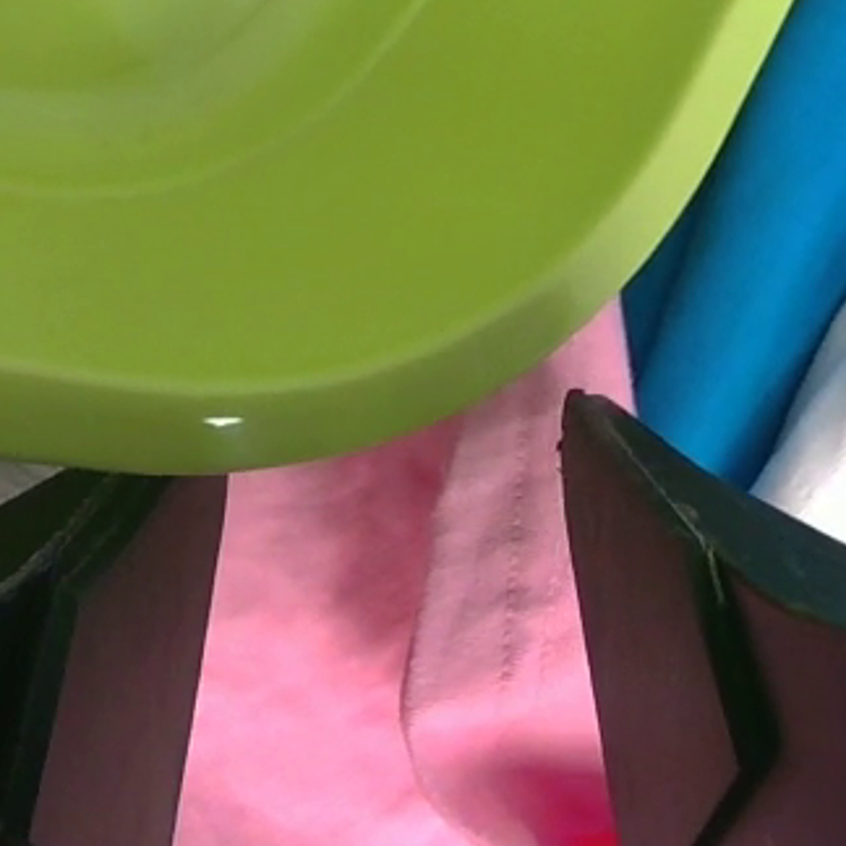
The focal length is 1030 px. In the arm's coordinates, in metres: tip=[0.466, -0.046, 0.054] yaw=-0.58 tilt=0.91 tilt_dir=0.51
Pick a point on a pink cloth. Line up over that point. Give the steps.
Pink cloth: pixel (426, 727)
Going straight down, the gripper lands at: (293, 383)
Offset right in the image ~ 0.007 m
Offset up in the image ~ -0.051 m
Image right, in the arm's axes = (cos(yaw), sin(yaw)) = (cos(-0.58), sin(-0.58)) = (0.836, -0.548)
Image up, in the arm's axes = (-sin(yaw), cos(yaw)) = (0.548, 0.836)
Move = offset right * image right + offset up * image up = 0.007 * (0.836, -0.548) + (-0.051) * (0.548, 0.836) = (-0.022, -0.046) m
Goal = tip + move = (0.466, -0.046) + (-0.022, -0.046) = (0.444, -0.092) m
Distance to move = sqrt((-0.022)**2 + (-0.046)**2) = 0.051 m
Already lined up (within 0.02 m)? 0.051 >= 0.02, so no
